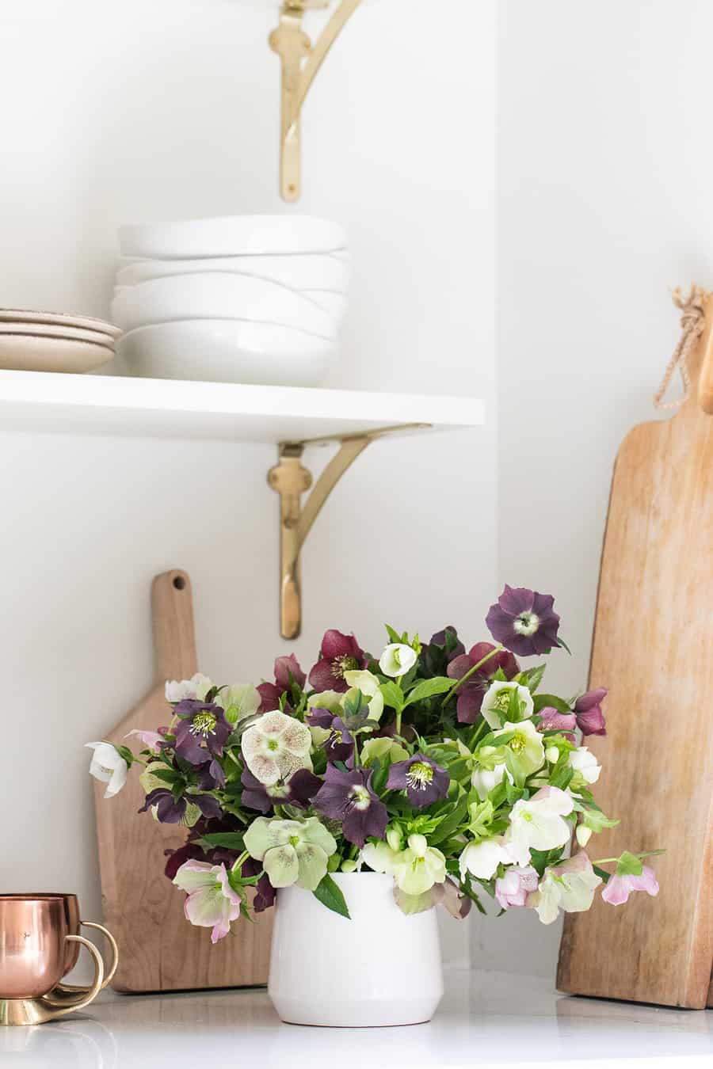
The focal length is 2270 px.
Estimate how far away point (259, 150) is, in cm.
202.6
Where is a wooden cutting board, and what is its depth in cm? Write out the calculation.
Pixel: (146, 842)
Opposite edges: (156, 576), (172, 990)
Size in pixels = sqrt((172 - 156)**2 + (990 - 576)**2) = 414 px
Actual size ~ 34.2 cm
Depth = focal length * actual size / size in pixels = 2270 * 34.2 / 414 = 187.5 cm
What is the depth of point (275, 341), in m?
1.789
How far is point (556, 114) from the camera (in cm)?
203.5
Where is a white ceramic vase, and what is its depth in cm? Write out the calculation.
Pixel: (352, 958)
Opposite edges: (274, 947), (440, 971)
Size in pixels = sqrt((440 - 274)**2 + (971 - 947)**2) = 168 px
Actual size ~ 12.4 cm
Depth = focal length * actual size / size in pixels = 2270 * 12.4 / 168 = 167.5 cm
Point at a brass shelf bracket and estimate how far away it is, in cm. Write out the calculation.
Pixel: (308, 513)
Opposite edges: (280, 633), (333, 439)
Size in pixels = sqrt((333 - 280)**2 + (633 - 439)**2) = 201 px
Actual size ~ 17.9 cm
Depth = focal length * actual size / size in pixels = 2270 * 17.9 / 201 = 202.2 cm
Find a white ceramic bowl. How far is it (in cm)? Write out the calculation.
Pixel: (251, 265)
Opposite edges: (116, 272), (348, 272)
Size in pixels = 348 - 116 = 232 px
Actual size ~ 18.2 cm
Depth = focal length * actual size / size in pixels = 2270 * 18.2 / 232 = 178.1 cm
